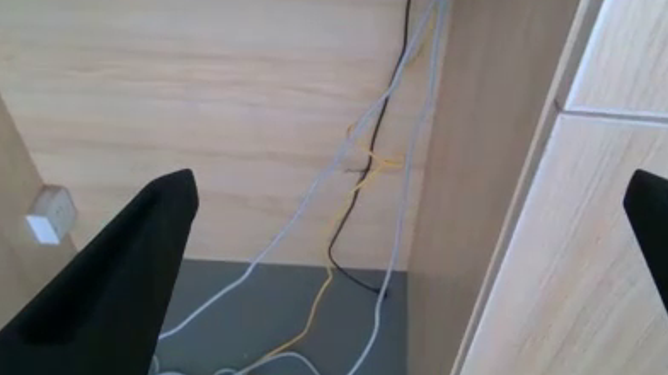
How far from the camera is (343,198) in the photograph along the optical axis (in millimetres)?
1139

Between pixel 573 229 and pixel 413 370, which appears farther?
pixel 413 370

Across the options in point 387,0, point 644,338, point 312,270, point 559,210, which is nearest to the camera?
point 559,210

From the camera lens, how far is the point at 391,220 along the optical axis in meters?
1.159

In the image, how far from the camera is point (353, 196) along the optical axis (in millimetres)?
1132

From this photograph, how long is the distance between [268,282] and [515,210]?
882 mm

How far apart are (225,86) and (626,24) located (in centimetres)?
76.2

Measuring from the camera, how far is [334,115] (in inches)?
39.47

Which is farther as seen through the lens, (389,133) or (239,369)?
(239,369)

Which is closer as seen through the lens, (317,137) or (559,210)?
(559,210)

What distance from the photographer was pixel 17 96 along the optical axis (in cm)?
104.7

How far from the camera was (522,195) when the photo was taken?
418 millimetres

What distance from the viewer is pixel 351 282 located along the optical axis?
1.238 metres

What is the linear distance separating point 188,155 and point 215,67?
0.689 feet

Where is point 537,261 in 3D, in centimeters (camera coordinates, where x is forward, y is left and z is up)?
(45.8, -16.5, -6.1)

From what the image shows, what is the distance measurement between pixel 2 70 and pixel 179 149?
30.4cm

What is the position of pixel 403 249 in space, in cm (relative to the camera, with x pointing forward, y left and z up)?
(121.9, -14.8, -13.5)

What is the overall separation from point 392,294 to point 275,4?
63.8cm

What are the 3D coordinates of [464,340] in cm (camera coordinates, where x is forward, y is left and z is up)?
(57.5, -13.3, -15.6)

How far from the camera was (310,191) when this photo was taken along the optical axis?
1.132 m

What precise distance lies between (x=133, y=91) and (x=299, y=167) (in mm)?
310

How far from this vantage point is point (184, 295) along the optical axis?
1.246 metres

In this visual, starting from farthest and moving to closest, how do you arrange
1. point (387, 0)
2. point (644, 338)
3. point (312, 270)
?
1. point (312, 270)
2. point (387, 0)
3. point (644, 338)
